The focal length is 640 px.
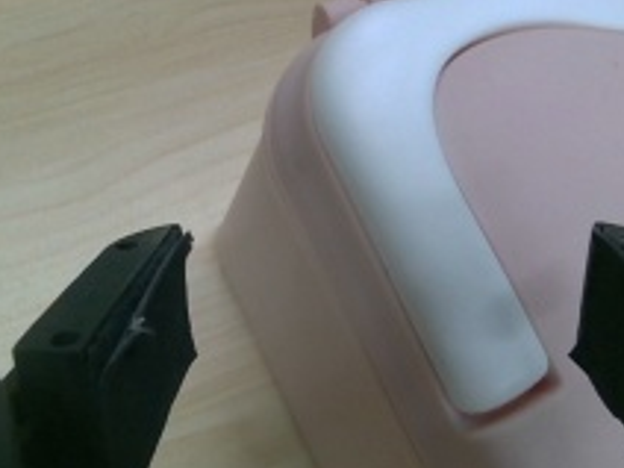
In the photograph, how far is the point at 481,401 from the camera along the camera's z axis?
4.65 inches

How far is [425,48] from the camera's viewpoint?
12.7 centimetres

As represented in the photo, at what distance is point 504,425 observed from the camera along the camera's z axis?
118 millimetres

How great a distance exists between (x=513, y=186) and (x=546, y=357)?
0.115ft

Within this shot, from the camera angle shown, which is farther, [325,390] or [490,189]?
[325,390]

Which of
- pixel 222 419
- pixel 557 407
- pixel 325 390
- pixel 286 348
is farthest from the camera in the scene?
pixel 222 419

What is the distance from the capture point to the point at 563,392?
0.110 metres

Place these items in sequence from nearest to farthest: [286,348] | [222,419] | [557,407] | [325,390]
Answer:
[557,407] < [325,390] < [286,348] < [222,419]

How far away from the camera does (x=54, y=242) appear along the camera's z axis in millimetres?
244

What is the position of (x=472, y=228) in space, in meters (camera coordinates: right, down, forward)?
(0.031, -0.001, 0.122)

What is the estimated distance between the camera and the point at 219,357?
251 mm

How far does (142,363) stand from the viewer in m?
0.079

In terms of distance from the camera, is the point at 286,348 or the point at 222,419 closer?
the point at 286,348

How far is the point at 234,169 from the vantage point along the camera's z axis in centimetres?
27.0

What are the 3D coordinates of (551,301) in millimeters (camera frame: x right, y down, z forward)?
(48, 13, 126)

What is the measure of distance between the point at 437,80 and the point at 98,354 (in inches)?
3.42

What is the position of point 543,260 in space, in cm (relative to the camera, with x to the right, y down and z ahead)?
(4.7, 0.5, 12.9)

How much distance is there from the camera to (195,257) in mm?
257

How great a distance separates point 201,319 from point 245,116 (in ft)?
0.292

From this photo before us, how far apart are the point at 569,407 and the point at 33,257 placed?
199 mm

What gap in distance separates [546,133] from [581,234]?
0.074 ft

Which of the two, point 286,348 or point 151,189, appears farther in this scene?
point 151,189
